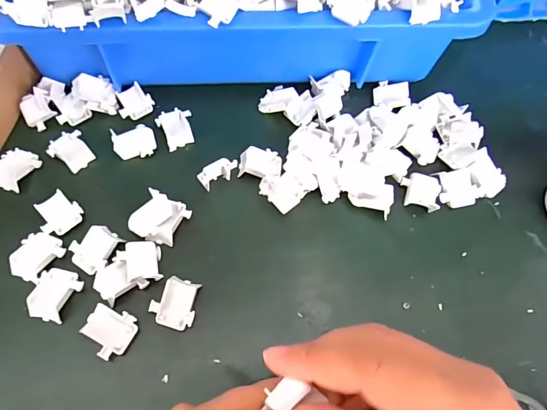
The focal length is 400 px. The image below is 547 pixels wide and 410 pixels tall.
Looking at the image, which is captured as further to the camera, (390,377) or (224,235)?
(224,235)

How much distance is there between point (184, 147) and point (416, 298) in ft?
0.689

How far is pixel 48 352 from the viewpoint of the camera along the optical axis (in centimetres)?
24.2

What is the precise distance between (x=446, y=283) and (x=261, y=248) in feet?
0.436

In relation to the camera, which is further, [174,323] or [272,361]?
[174,323]

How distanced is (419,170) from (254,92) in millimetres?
153

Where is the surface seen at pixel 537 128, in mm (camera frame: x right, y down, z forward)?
(228, -67, 364)

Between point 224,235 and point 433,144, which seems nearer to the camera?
point 224,235

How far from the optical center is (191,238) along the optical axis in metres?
0.285

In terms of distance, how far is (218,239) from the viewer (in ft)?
0.939

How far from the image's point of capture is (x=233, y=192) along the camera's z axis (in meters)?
0.305

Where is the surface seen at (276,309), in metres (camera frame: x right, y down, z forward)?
(0.002, 0.071, 0.271)

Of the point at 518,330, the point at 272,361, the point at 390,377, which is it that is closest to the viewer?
the point at 390,377

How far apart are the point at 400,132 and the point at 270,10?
14.2 cm

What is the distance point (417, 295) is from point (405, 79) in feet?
0.612

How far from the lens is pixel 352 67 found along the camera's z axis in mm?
340

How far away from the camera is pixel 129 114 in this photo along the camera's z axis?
32.6 cm

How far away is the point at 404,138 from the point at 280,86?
11.4 centimetres

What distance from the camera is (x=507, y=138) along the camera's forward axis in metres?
0.365

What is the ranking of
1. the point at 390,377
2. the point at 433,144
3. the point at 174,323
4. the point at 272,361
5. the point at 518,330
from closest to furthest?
1. the point at 390,377
2. the point at 272,361
3. the point at 174,323
4. the point at 518,330
5. the point at 433,144

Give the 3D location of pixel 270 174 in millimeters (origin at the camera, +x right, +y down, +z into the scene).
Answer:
(-3, -25, 314)

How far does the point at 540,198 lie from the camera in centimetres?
32.9

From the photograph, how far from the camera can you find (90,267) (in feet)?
0.862
